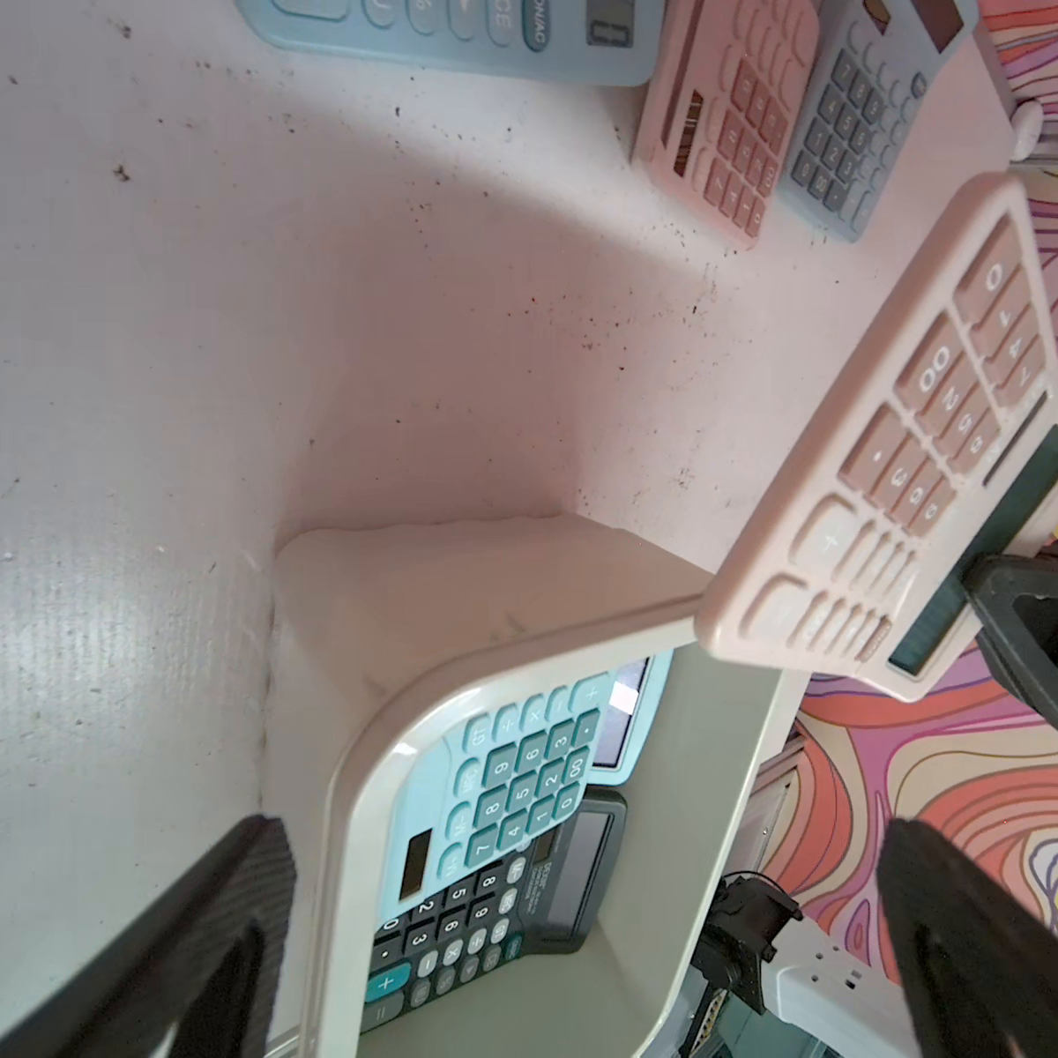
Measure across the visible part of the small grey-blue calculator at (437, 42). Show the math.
Actual span ≈ 13.7 cm
Opposite edges: (271, 42), (658, 42)
Span in pixels = 658 − 271 = 387 px
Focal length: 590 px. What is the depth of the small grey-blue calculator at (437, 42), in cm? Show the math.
Distance from the camera = focal length × actual span ÷ span in pixels = 590 × 13.7 ÷ 387 = 20.9 cm
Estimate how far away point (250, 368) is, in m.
0.214
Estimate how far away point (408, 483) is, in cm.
27.4
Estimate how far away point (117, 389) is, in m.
0.191
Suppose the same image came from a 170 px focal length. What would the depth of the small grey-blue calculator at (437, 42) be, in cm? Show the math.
Distance from the camera = focal length × actual span ÷ span in pixels = 170 × 13.7 ÷ 387 = 6.0 cm
